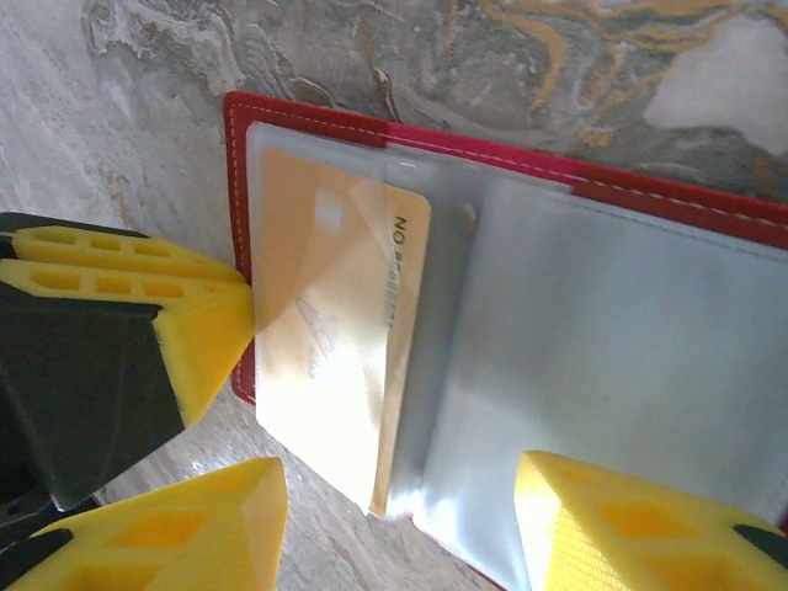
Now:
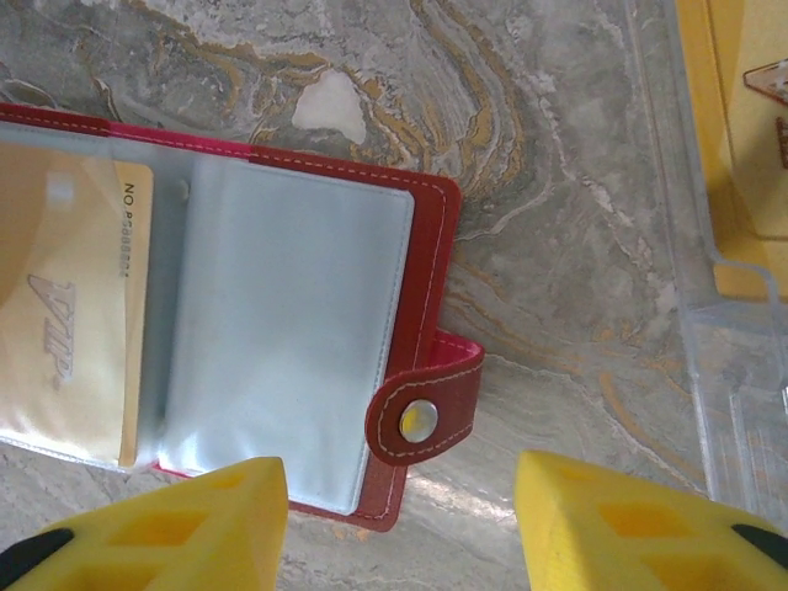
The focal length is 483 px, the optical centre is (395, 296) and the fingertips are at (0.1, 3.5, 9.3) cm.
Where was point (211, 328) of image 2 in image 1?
[487, 396]
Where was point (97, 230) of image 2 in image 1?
[363, 264]
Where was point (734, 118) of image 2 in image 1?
out of view
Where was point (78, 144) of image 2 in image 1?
[348, 160]
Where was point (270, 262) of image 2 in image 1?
[584, 338]
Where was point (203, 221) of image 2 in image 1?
[491, 265]
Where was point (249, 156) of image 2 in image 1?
[571, 181]
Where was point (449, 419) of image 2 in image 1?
out of view
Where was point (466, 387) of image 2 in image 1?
out of view
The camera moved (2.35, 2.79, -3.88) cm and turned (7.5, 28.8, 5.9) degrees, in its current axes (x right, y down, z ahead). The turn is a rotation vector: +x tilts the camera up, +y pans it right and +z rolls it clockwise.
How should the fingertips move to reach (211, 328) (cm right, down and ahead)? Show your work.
Same point in image 1: (487, 396)
Lens distortion: small
Corrected for the turn = (487, 396) rotated by (-7.5, -28.8, -5.9) degrees = (251, 472)
Disparity in y = 472 − 328 = 144 px
Pixels from centre = 472 − 296 = 176 px
Depth = (focal length × move down − pixels from centre × move ahead) ÷ disparity = (483 × 2.79 − 176 × (-3.88)) ÷ 144 = (1347.57 − (-682.88)) ÷ 144 = 2030.45 ÷ 144 = 14.1 cm
Right of the camera = (x − centre x) × depth ÷ focal length = (211 − 395) × 14.1 ÷ 483 = -5.4 cm
Down from the camera = (y − centre y) × depth ÷ focal length = (328 − 296) × 14.1 ÷ 483 = 0.9 cm
From the fingertips = (right, down, depth) − fingertips = (-5.4, 0.9, 14.1) − (0.1, 3.5, 9.3) = (-5.5, -2.6, 4.8) cm
Between the fingers? no
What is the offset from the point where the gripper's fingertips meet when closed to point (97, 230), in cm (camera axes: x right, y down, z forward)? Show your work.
Same point in image 1: (363, 264)
Lens distortion: small
Corrected for the turn = (363, 264) rotated by (-7.5, -28.8, -5.9) degrees = (86, 347)
Disparity in y = 347 − 230 = 117 px
Pixels from centre = 347 − 296 = 51 px
Depth = (focal length × move down − pixels from centre × move ahead) ÷ disparity = (483 × 2.79 − 51 × (-3.88)) ÷ 117 = (1347.57 − (-197.88)) ÷ 117 = 1545.45 ÷ 117 = 13.2 cm
Right of the camera = (x − centre x) × depth ÷ focal length = (97 − 395) × 13.2 ÷ 483 = -8.1 cm
Down from the camera = (y − centre y) × depth ÷ focal length = (230 − 296) × 13.2 ÷ 483 = -1.8 cm
From the fingertips = (right, down, depth) − fingertips = (-8.1, -1.8, 13.2) − (0.1, 3.5, 9.3) = (-8.2, -5.3, 3.9) cm
Between the fingers? no
